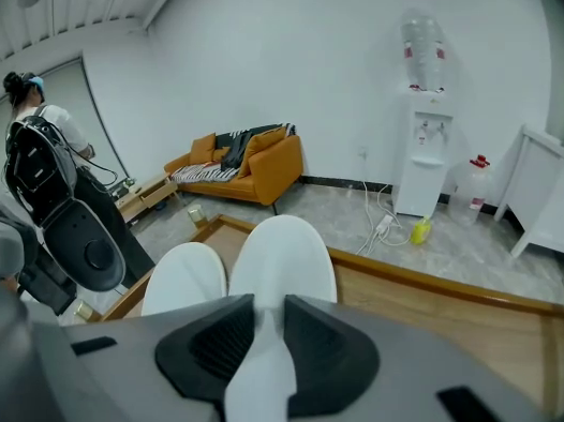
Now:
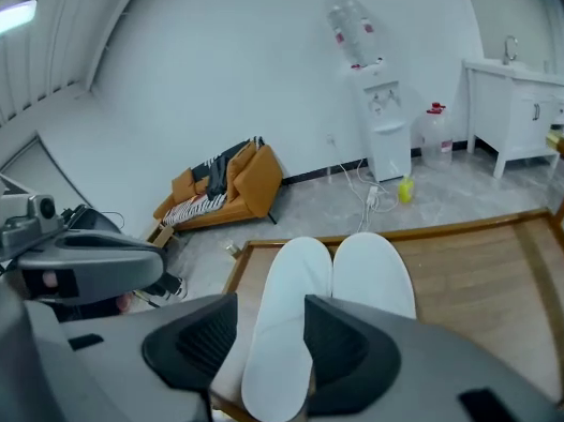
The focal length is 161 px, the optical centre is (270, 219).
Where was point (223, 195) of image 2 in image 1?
[235, 170]
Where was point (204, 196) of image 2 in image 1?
[217, 165]
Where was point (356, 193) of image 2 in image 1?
[369, 216]
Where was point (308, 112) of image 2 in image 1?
[350, 117]
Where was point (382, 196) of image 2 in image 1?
[394, 228]
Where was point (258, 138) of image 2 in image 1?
[291, 126]
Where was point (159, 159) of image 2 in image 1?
[189, 115]
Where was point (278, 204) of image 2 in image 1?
[286, 198]
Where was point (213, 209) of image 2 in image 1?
[221, 180]
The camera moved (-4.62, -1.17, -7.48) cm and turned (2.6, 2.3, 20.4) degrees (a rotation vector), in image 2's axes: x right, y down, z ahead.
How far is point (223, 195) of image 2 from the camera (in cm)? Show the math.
Match in image 1: (235, 170)
Lens distortion: small
Without the rotation = (235, 170) rotated by (-2.6, -2.3, -20.4) degrees = (215, 194)
Parallax in x = 215 − 223 = -8 px, too small to triangulate
Depth by eye ≈ 146.9 cm
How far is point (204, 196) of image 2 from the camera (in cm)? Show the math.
Match in image 1: (217, 165)
Lens distortion: small
Without the rotation = (217, 165) rotated by (-2.6, -2.3, -20.4) degrees = (196, 195)
Parallax in x = 196 − 204 = -8 px, too small to triangulate
Depth by eye ≈ 163.4 cm
